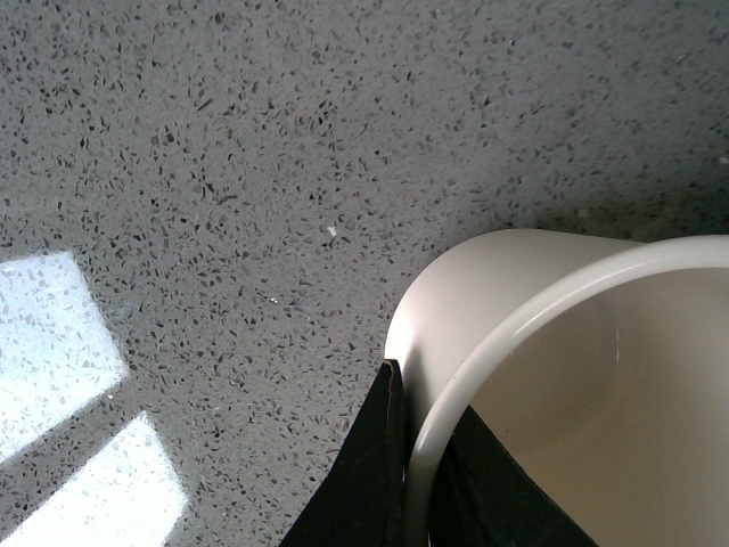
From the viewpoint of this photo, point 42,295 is 15.4 centimeters away.
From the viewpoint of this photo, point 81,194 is 14.9 centimeters away.
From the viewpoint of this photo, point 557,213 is 15.4 centimeters away.
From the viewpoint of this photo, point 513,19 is 14.5 centimeters away.
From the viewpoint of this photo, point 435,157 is 15.0 centimeters away.
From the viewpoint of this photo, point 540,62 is 14.7 centimeters away.
